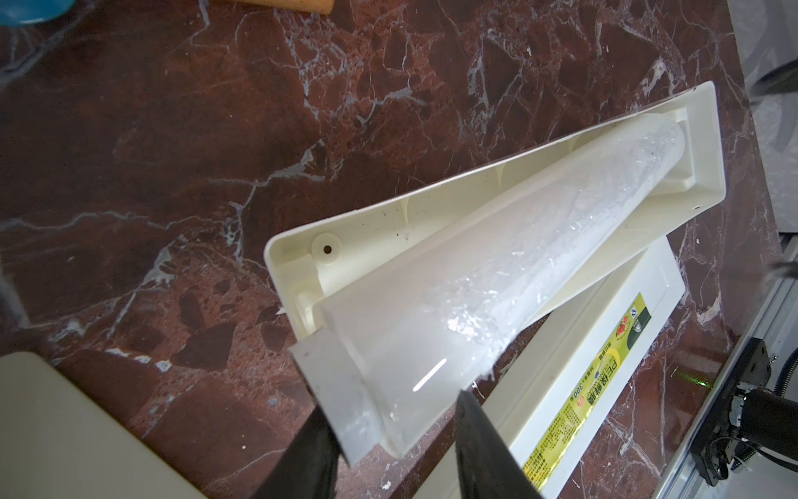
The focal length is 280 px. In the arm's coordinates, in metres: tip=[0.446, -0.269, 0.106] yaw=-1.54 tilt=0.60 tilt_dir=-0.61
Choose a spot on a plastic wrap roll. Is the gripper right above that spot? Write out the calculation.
Plastic wrap roll: at (536, 236)
Spot straight below the gripper: (398, 406)
Error right in the image ≈ 0.064 m
Error up in the image ≈ 0.055 m
Image right, in the arm's axes = (cos(yaw), sin(yaw)) = (cos(-1.54), sin(-1.54)) = (0.031, -1.000)
Image up, in the arm's axes = (-sin(yaw), cos(yaw)) = (1.000, 0.031)
Move = error right × image right + error up × image up = 0.064 × (0.031, -1.000) + 0.055 × (1.000, 0.031) = (0.057, -0.062) m
Target = tip + move = (0.446, -0.269) + (0.057, -0.062) = (0.503, -0.331) m
Distance to move = √(0.057² + (-0.062)²) = 0.084 m
Lined up (within 0.02 m)? 0.084 ≥ 0.02, so no
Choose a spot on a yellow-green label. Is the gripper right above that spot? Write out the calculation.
Yellow-green label: at (586, 394)
Spot straight below the gripper: (398, 406)
Error right in the image ≈ 0.189 m
Error up in the image ≈ -0.060 m (measured parallel to the ground, though from here the point appears above the landing spot)
Image right, in the arm's axes = (cos(yaw), sin(yaw)) = (cos(-1.54), sin(-1.54)) = (0.031, -1.000)
Image up, in the arm's axes = (-sin(yaw), cos(yaw)) = (1.000, 0.031)
Move = error right × image right + error up × image up = 0.189 × (0.031, -1.000) + (-0.060) × (1.000, 0.031) = (-0.054, -0.191) m
Target = tip + move = (0.446, -0.269) + (-0.054, -0.191) = (0.392, -0.460) m
Distance to move = √((-0.054)² + (-0.191)²) = 0.198 m
Lined up (within 0.02 m)? 0.198 ≥ 0.02, so no
